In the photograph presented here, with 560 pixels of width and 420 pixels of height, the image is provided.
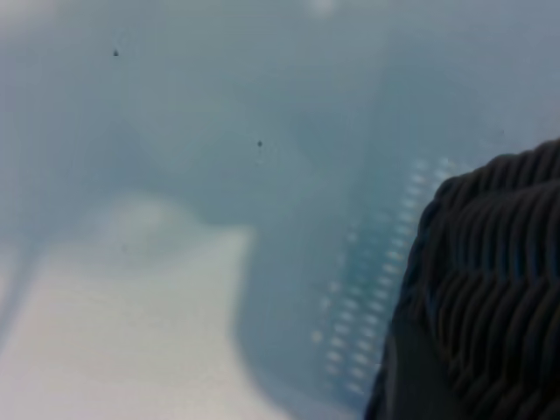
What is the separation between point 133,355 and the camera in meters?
0.18

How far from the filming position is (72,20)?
0.569ft

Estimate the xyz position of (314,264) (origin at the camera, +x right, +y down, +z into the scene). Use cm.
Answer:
(1.2, 2.7, 18.6)

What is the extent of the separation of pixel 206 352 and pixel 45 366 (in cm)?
6.0

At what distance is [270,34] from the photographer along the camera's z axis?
0.18 meters

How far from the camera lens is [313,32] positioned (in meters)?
0.19

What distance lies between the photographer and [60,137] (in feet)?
0.57

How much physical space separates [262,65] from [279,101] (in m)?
0.02

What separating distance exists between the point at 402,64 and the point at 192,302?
0.13 m

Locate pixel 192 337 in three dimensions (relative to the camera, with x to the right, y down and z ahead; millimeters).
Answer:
(-37, 55, 180)

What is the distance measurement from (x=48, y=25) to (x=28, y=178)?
0.191ft

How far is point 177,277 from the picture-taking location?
17.8cm

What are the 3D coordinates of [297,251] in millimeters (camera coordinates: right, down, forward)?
(5, 22, 184)

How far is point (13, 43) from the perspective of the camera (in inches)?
6.73

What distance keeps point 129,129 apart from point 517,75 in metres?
0.17

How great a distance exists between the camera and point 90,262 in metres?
0.17

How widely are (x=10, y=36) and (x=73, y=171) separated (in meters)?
0.06

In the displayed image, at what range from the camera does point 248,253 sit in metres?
0.18
